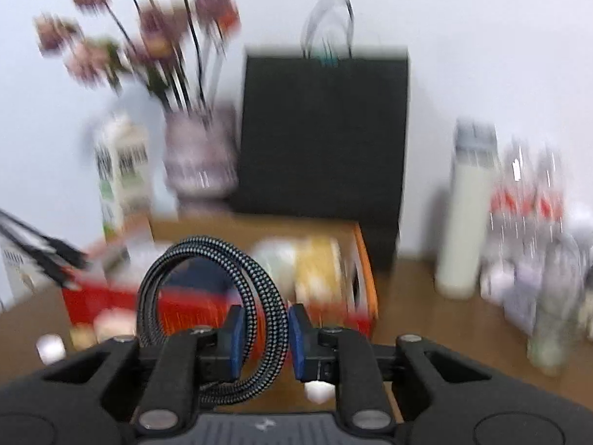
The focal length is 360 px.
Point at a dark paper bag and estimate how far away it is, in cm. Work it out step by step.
Location: (324, 129)
Opposite edges: (239, 140), (405, 162)
Apparent span = √((405 - 239)² + (162 - 140)²) = 167 px
Actual span ≈ 25.1 cm
Distance = focal length × actual span / apparent span = 360 × 25.1 / 167 = 54.1 cm
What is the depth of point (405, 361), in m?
0.08
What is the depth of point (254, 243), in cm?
54.1
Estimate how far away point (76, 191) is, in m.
0.86
